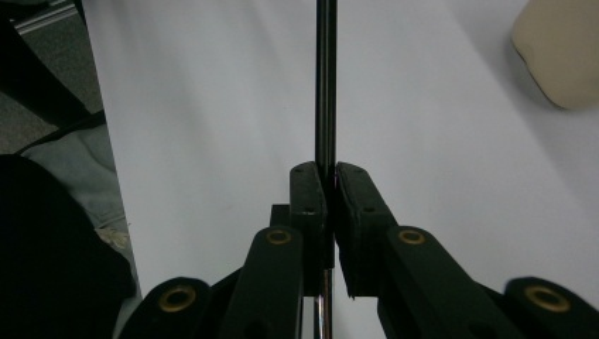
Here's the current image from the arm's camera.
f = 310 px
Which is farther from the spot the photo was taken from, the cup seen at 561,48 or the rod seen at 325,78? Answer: the cup
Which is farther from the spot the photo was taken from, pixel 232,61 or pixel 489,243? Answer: pixel 232,61
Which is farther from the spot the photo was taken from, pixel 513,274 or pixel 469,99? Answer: pixel 469,99
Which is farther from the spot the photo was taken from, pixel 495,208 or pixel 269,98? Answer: pixel 269,98
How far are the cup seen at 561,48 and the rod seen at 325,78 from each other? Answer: 7.1 inches
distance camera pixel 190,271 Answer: 7.9 inches
